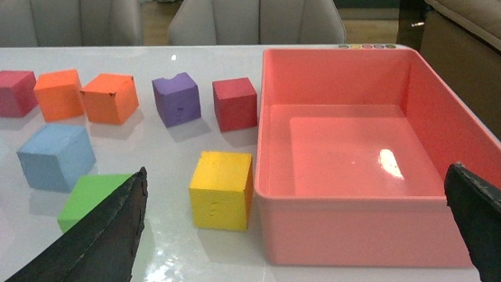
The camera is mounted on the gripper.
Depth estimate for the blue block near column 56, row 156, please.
42.5 cm
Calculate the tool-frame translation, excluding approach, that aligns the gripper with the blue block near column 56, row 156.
Left 24.2 cm and down 20.6 cm
